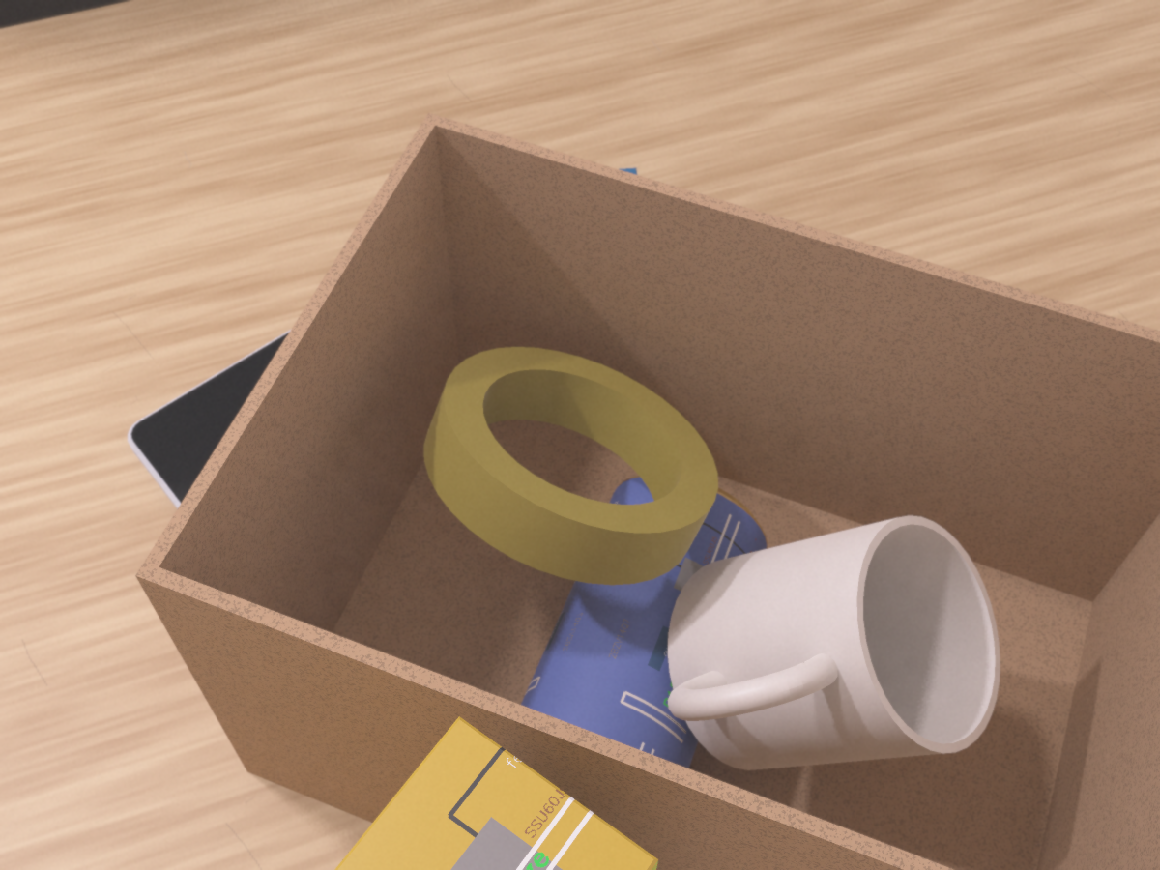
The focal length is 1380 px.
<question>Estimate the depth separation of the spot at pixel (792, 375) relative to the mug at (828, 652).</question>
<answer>About 95 mm</answer>
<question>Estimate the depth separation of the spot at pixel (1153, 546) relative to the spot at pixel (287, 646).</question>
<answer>About 113 mm</answer>
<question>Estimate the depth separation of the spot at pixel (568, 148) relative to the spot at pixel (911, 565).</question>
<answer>About 229 mm</answer>
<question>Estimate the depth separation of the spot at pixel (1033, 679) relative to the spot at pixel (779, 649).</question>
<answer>About 109 mm</answer>
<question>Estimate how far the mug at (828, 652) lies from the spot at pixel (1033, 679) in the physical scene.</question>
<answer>About 166 mm</answer>
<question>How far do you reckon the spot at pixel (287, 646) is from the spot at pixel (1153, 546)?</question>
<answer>About 317 mm</answer>
